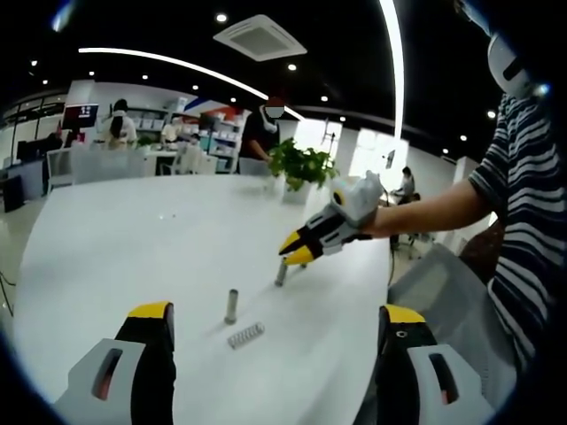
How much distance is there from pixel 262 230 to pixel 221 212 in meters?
0.170

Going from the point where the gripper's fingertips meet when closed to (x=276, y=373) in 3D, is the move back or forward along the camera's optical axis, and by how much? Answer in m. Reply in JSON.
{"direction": "forward", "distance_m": 0.051}

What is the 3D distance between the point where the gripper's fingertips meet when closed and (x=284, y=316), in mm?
172

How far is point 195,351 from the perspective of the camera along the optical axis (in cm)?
16.7

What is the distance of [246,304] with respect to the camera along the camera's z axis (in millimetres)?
270

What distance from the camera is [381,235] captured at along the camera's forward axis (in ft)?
0.982

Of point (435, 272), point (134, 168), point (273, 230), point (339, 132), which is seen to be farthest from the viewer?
point (339, 132)

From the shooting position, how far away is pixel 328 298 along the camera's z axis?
321 millimetres

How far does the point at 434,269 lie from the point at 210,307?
1.413 feet

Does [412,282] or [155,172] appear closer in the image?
[412,282]

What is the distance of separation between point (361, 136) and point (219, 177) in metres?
4.640

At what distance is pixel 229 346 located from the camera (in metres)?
0.189

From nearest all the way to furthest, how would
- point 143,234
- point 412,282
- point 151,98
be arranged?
point 412,282, point 143,234, point 151,98

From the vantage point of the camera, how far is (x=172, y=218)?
0.485 meters

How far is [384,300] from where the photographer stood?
0.333 m

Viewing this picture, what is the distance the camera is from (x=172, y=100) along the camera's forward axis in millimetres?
3683

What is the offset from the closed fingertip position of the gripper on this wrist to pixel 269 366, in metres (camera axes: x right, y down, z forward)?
(-0.016, 0.116, 0.059)

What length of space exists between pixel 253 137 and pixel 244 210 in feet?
3.217

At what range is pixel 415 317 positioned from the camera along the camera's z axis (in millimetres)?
75

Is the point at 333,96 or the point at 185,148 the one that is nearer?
the point at 185,148

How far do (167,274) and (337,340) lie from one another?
297 mm

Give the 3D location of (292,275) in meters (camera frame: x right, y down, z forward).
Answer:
(0.025, 0.114, 0.373)

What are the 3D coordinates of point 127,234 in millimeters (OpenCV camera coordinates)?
(-367, 34, 339)

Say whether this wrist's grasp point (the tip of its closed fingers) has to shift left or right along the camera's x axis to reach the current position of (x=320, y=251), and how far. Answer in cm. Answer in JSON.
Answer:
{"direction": "right", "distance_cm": 6.0}

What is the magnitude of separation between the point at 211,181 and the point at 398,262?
103.07 inches

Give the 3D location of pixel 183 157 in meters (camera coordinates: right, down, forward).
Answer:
(-1.449, -0.942, 2.443)

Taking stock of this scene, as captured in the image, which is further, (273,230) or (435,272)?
(273,230)
